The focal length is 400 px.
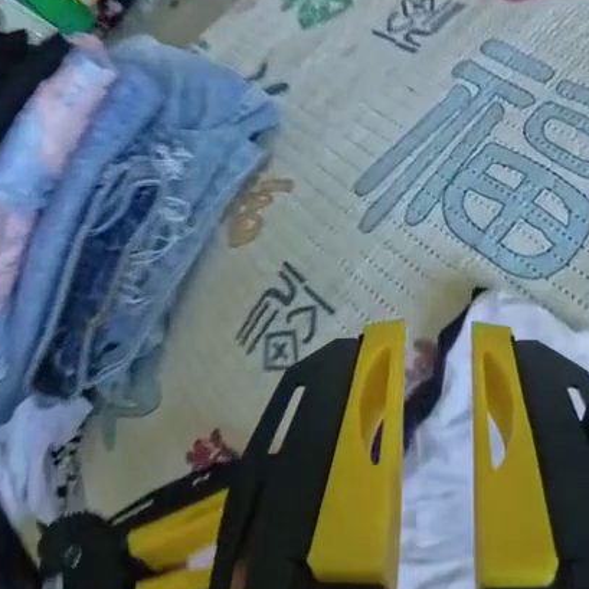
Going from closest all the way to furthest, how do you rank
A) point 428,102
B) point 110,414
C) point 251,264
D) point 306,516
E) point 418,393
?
point 306,516, point 418,393, point 428,102, point 251,264, point 110,414

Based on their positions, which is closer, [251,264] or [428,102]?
[428,102]

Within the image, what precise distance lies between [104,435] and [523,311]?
0.35 metres

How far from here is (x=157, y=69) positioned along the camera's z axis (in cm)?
27.5

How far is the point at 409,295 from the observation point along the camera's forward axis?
8.22 inches

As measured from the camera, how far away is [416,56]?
0.25 m

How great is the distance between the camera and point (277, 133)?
0.966 ft

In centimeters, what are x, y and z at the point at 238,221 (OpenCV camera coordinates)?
(-4.1, -5.1, 29.0)

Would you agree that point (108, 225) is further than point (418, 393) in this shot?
Yes

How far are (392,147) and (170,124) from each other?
5.49 inches

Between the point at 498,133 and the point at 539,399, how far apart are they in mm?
184

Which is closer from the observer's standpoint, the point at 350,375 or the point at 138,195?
the point at 350,375

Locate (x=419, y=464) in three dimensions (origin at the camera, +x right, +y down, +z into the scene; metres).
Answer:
(0.060, 0.086, 0.186)

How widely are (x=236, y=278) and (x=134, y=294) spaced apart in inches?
2.92

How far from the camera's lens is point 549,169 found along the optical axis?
7.13 inches

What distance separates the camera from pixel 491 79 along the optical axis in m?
0.21

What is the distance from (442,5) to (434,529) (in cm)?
35.0

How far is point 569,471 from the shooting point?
57mm

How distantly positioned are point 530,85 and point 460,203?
0.09 m

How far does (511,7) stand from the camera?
8.58 inches

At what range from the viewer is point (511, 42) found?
0.21 meters

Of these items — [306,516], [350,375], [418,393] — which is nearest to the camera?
[306,516]

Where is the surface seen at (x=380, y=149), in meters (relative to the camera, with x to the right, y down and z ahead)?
(0.049, -0.091, 0.242)
